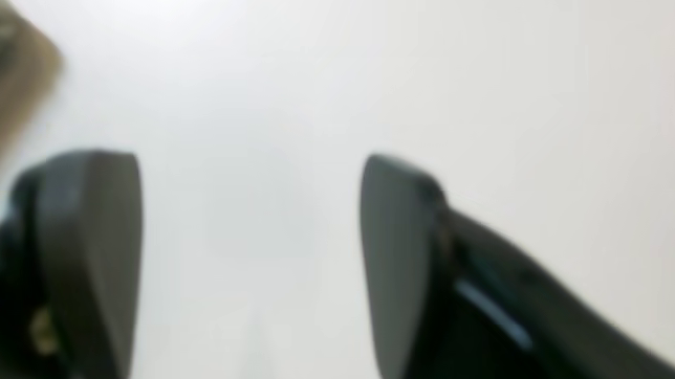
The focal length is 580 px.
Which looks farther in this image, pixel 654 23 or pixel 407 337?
pixel 654 23

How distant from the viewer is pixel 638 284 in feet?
0.65

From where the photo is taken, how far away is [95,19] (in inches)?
9.07

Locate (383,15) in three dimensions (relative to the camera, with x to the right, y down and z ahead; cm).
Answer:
(1.5, -6.2, 21.5)

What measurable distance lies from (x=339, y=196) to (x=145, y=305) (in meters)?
0.09

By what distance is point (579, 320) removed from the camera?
0.237 feet

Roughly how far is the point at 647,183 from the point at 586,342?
15.0 cm

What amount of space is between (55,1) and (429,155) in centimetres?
16.7

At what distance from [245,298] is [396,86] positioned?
95 millimetres

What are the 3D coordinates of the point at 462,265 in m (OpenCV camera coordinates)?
(0.017, 0.011, 0.084)

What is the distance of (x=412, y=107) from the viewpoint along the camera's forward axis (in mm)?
211

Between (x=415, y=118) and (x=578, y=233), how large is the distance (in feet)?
0.21

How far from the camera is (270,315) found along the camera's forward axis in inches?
8.32

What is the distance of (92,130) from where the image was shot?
227 mm

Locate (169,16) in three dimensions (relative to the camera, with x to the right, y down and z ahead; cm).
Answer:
(-6.7, -6.9, 22.6)

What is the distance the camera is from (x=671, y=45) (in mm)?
203

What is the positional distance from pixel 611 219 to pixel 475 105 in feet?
0.19

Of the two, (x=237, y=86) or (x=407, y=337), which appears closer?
(x=407, y=337)

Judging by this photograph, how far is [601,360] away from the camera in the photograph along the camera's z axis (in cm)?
6.5

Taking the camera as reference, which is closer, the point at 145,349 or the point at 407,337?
the point at 407,337

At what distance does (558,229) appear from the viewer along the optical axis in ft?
0.66
